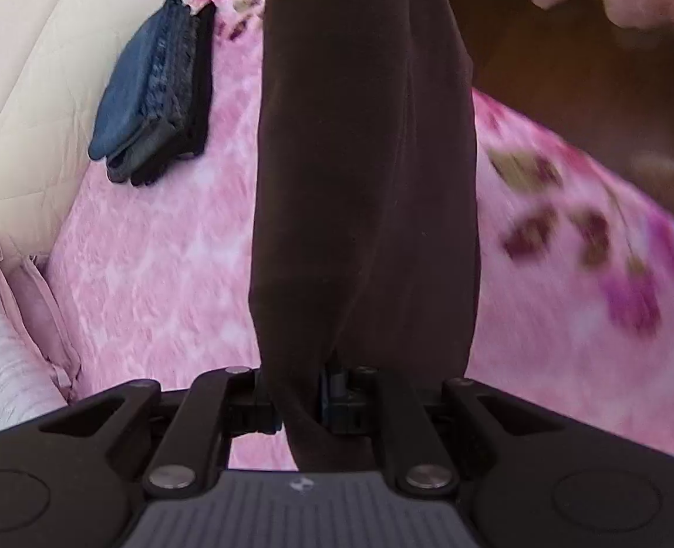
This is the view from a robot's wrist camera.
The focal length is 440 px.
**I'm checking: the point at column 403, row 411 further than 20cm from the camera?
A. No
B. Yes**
A

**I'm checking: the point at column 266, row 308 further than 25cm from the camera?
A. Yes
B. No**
B

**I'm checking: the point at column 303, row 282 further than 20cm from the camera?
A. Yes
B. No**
B

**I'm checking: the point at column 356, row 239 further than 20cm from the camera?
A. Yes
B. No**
B

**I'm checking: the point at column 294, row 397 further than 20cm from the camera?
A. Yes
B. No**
B

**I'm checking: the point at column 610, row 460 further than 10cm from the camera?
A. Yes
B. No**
B

